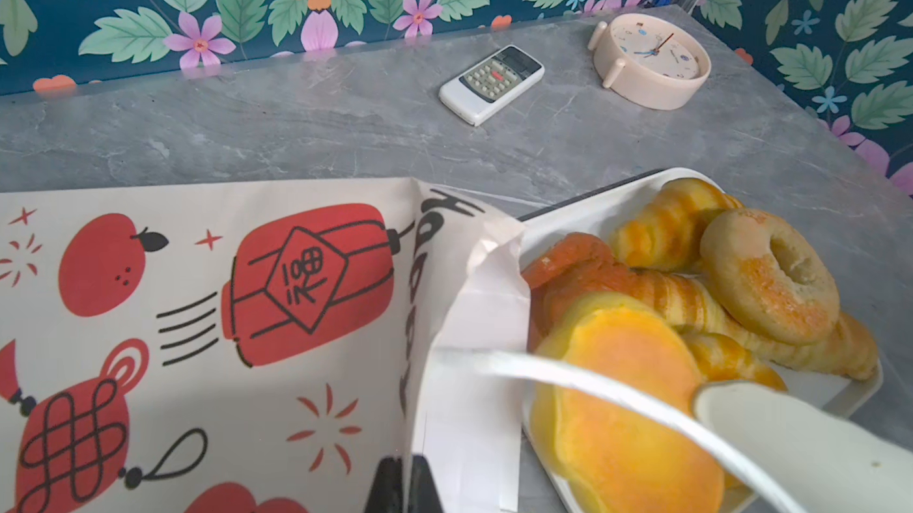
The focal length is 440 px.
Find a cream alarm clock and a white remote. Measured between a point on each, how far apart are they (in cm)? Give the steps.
Cream alarm clock: at (650, 61), depth ≈ 50.4 cm
White remote: at (507, 72), depth ≈ 47.0 cm
Gap in the image plane ≈ 17.7 cm
Depth gap = 50.4 - 47.0 = 3.4 cm
Straight-line distance = sqrt(gap in the image plane^2 + depth gap^2) = sqrt(17.7^2 + 3.4^2) = 18.0 cm
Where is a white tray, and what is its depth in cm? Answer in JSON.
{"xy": [594, 213], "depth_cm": 39.5}
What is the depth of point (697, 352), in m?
0.282
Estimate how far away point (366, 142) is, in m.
0.404
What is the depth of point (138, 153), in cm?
35.5
